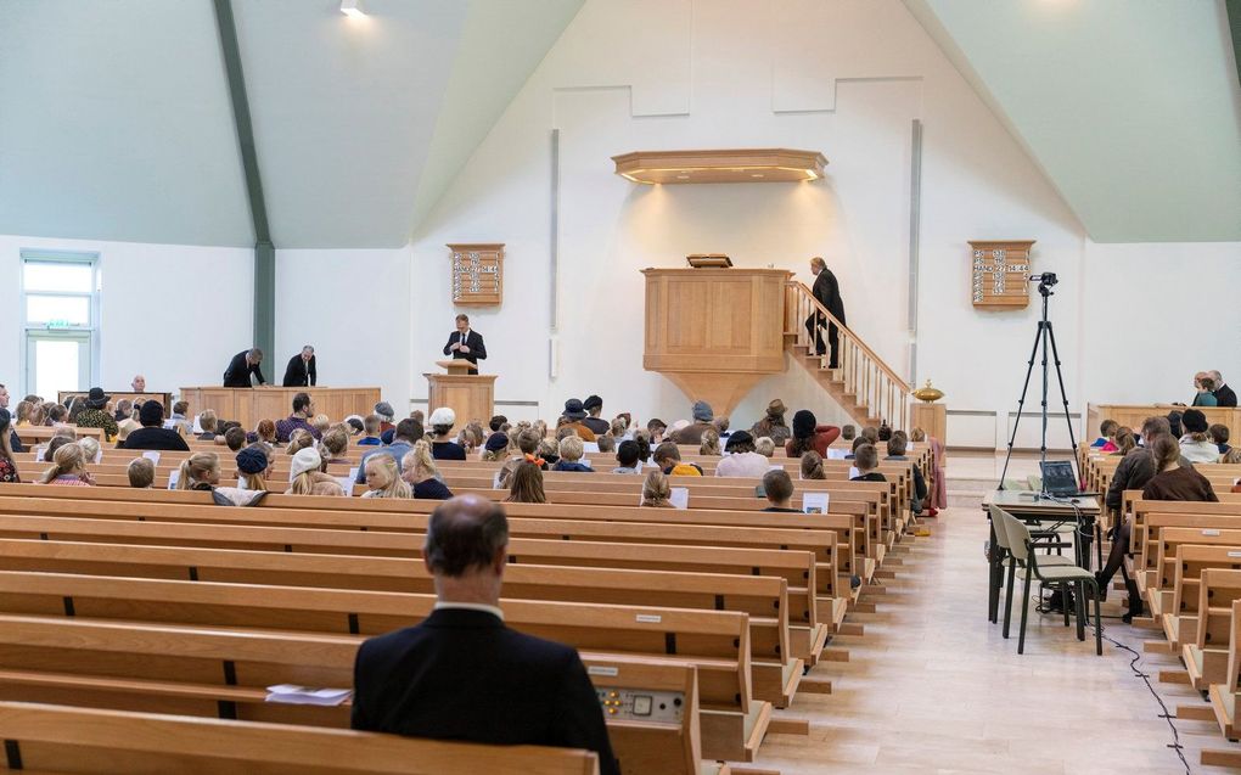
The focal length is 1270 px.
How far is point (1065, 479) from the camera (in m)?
6.996
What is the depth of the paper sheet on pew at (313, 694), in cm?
264.8
